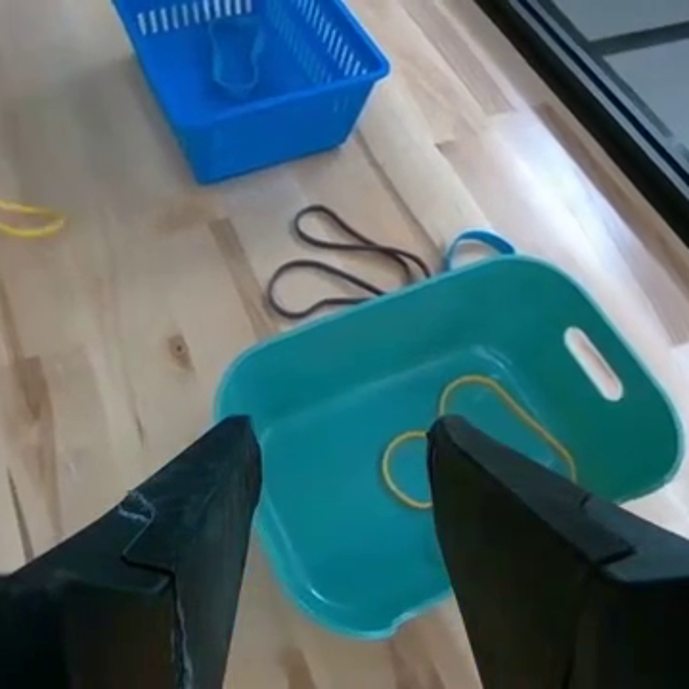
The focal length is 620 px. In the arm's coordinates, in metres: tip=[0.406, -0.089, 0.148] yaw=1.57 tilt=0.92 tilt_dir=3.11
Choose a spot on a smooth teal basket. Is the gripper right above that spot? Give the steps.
Smooth teal basket: pixel (337, 385)
Going straight down, the gripper lands at: (309, 597)
Offset right in the image ≈ 0.013 m
Offset up in the image ≈ 0.084 m
Image right, in the arm's axes = (cos(yaw), sin(yaw)) = (cos(1.57), sin(1.57)) = (0.001, 1.000)
Image up, in the arm's axes = (-sin(yaw), cos(yaw)) = (-1.000, 0.001)
Move = offset right × image right + offset up × image up = 0.013 × (0.001, 1.000) + 0.084 × (-1.000, 0.001) = (-0.084, 0.013) m
Target = tip + move = (0.406, -0.089) + (-0.084, 0.013) = (0.322, -0.076) m
Length of the move = √((-0.084)² + 0.013²) = 0.085 m
Lined up (within 0.02 m)? 0.085 ≥ 0.02, so no
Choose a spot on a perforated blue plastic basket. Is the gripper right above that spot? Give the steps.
Perforated blue plastic basket: pixel (265, 67)
Going straight down, the gripper lands at: (309, 597)
Offset right in the image ≈ -0.023 m
Offset up in the image ≈ 0.304 m
Image right, in the arm's axes = (cos(yaw), sin(yaw)) = (cos(1.57), sin(1.57)) = (0.001, 1.000)
Image up, in the arm's axes = (-sin(yaw), cos(yaw)) = (-1.000, 0.001)
Move = offset right × image right + offset up × image up = -0.023 × (0.001, 1.000) + 0.304 × (-1.000, 0.001) = (-0.304, -0.023) m
Target = tip + move = (0.406, -0.089) + (-0.304, -0.023) = (0.102, -0.112) m
Length of the move = √((-0.304)² + (-0.023)²) = 0.305 m
Lined up (within 0.02 m)? 0.305 ≥ 0.02, so no
